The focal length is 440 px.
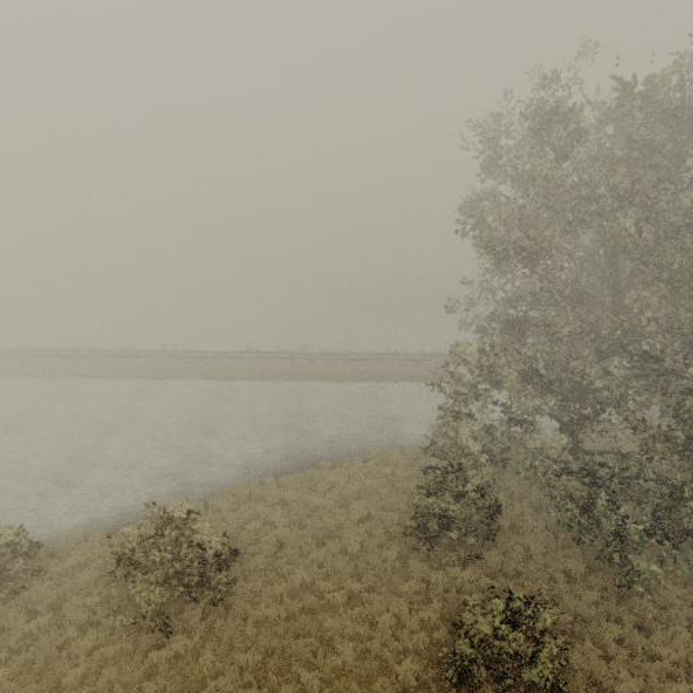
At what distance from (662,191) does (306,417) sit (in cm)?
1939

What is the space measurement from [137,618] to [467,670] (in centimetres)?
841

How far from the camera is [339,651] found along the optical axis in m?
10.8

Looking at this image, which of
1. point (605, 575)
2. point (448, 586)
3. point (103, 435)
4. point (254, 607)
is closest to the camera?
point (254, 607)

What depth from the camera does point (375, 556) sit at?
14011 mm

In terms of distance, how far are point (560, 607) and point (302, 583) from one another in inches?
294

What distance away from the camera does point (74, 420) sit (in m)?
24.2

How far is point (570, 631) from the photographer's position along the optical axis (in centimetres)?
1218

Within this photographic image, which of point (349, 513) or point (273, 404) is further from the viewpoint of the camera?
point (273, 404)

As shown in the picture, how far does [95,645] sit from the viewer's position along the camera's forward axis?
10731 mm

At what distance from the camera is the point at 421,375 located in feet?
110

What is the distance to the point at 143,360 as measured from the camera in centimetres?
3256

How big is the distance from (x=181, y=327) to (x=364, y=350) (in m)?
21.3

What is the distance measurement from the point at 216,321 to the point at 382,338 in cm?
2004

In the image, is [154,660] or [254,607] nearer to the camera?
[154,660]

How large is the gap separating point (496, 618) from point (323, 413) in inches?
695

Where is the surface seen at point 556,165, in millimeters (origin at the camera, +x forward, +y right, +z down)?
(11625, 5398, -4639)

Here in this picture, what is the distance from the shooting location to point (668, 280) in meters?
12.4

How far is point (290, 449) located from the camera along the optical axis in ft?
71.6

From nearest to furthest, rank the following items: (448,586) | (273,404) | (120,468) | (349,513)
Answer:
1. (448,586)
2. (349,513)
3. (120,468)
4. (273,404)

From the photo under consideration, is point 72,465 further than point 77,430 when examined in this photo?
No
